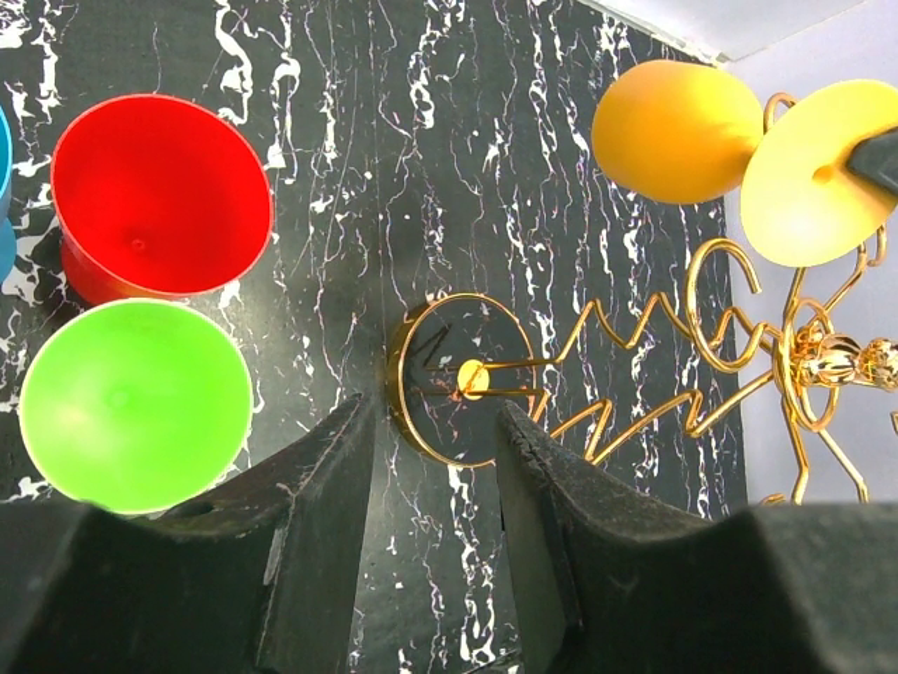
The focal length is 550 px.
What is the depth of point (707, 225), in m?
0.78
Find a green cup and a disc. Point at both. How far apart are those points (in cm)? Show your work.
Green cup: pixel (135, 403), depth ≈ 30.4 cm
Disc: pixel (808, 211), depth ≈ 23.0 cm
Offset in the image plane ≈ 33.8 cm
Depth offset = 30.4 − 23.0 = 7.4 cm
Straight-line distance = √(offset in the image plane² + depth offset²) = √(33.8² + 7.4²) = 34.6 cm
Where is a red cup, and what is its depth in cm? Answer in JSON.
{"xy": [160, 190], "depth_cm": 29.0}
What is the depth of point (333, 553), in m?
0.10
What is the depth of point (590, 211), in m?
0.63
